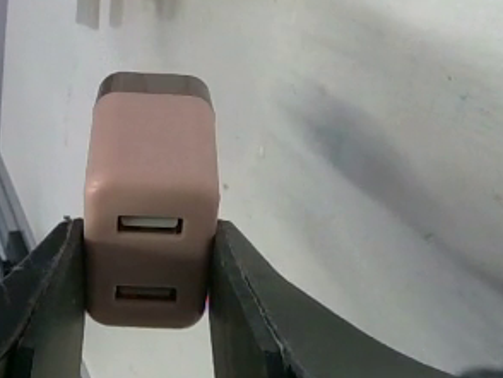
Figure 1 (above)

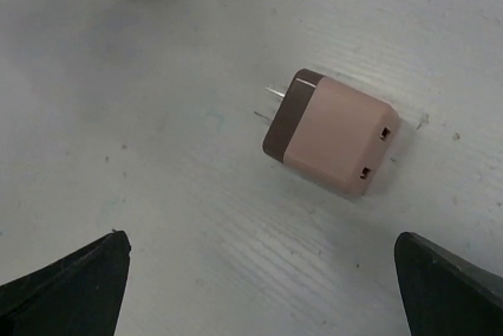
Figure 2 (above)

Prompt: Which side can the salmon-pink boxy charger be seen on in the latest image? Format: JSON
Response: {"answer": "right"}

